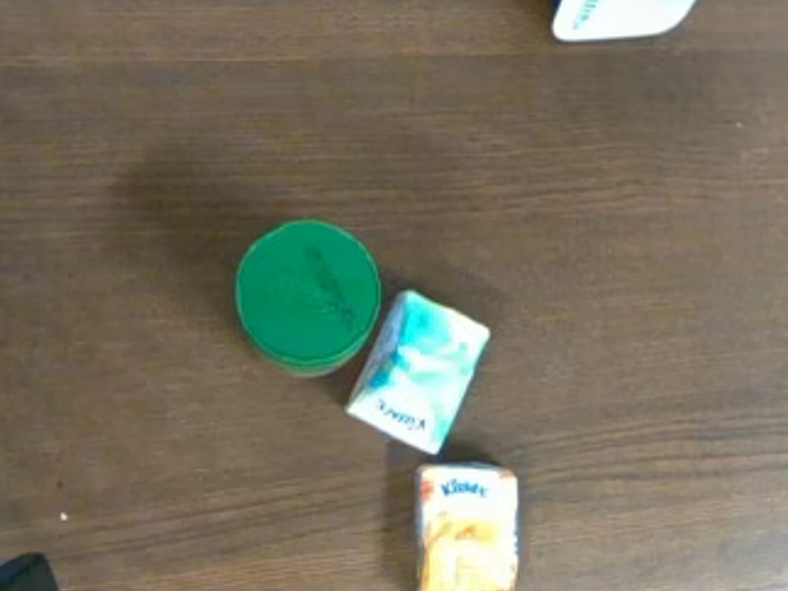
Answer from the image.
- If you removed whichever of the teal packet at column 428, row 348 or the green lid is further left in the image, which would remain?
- the teal packet
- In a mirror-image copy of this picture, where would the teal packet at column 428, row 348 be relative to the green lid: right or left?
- left
